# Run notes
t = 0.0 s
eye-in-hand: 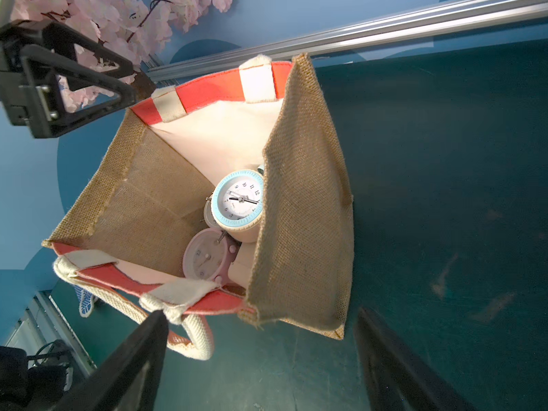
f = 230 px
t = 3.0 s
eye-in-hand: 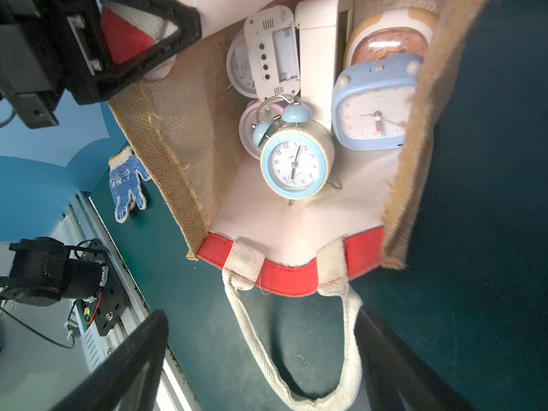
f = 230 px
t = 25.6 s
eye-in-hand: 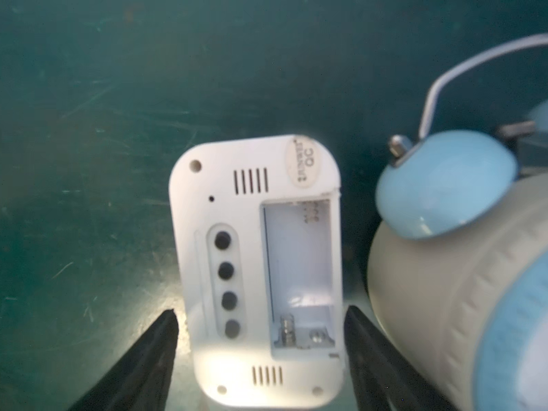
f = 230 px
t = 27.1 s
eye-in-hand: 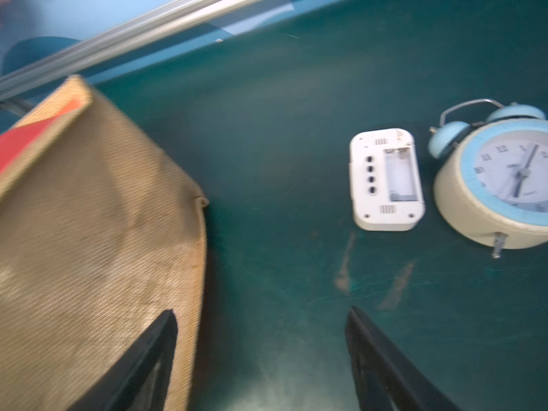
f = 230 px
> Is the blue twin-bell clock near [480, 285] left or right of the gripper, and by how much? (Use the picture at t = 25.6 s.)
Right: 4.5 centimeters.
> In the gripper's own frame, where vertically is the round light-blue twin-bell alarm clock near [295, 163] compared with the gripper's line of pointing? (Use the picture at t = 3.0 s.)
Up: 1.6 centimeters.
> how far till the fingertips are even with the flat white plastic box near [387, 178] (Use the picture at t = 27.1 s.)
Approx. 13.5 centimeters.
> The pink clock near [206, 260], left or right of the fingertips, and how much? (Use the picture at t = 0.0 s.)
Left: 7.6 centimeters.
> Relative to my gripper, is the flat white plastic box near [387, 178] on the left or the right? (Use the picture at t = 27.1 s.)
Right.
